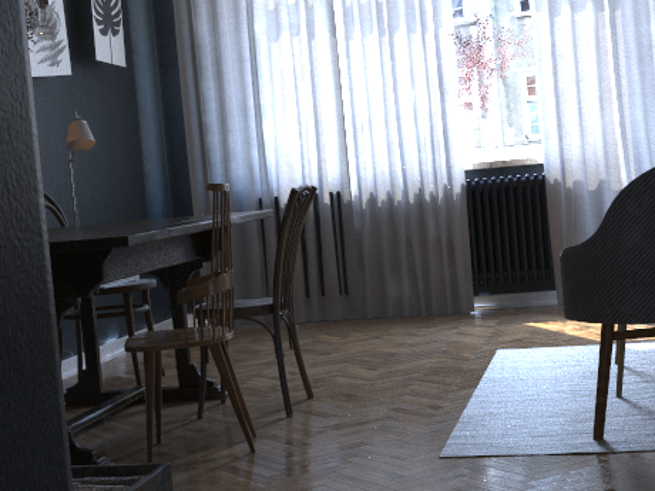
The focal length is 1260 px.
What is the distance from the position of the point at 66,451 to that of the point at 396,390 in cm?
312

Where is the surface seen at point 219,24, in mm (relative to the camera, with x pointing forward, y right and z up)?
(7301, -624, 1278)

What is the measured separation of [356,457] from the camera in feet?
12.3

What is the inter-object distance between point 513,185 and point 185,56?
6.66ft

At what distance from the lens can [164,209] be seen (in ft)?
24.6

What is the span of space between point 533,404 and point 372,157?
3.01 metres

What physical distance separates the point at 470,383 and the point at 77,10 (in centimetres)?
298

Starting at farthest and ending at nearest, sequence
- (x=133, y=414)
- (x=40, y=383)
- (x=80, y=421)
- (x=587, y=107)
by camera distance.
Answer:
(x=587, y=107) > (x=133, y=414) > (x=80, y=421) > (x=40, y=383)

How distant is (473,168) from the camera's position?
7139 millimetres

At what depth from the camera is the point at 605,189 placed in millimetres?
6870

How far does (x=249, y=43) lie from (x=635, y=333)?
402 cm

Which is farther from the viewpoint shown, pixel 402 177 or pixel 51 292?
pixel 402 177

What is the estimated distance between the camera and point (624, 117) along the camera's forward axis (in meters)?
6.77

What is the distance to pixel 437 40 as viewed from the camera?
6965mm

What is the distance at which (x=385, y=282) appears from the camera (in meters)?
7.13

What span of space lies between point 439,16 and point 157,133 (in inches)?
70.9

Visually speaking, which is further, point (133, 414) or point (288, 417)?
point (133, 414)

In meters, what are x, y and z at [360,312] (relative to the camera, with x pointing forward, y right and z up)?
(7.21, 0.19, -0.38)

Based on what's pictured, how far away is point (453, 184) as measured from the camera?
7008mm

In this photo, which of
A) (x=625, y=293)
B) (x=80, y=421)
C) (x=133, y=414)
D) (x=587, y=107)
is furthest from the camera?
(x=587, y=107)

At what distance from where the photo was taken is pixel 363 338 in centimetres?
643

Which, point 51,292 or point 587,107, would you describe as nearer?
point 51,292

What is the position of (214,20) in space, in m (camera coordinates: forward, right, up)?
(7.27, -0.65, 1.30)
